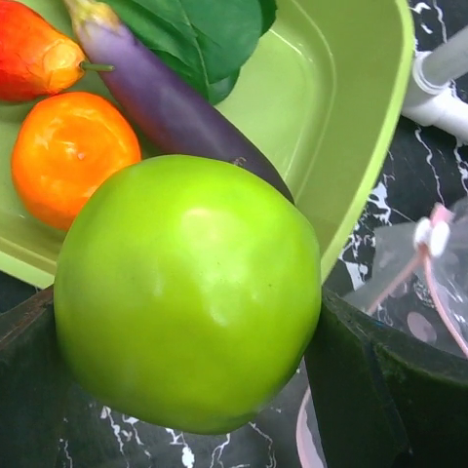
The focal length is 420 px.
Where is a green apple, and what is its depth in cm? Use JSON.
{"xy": [188, 282], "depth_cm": 9.3}
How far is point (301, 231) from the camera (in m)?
0.113
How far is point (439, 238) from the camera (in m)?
0.185
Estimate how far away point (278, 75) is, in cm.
33.2
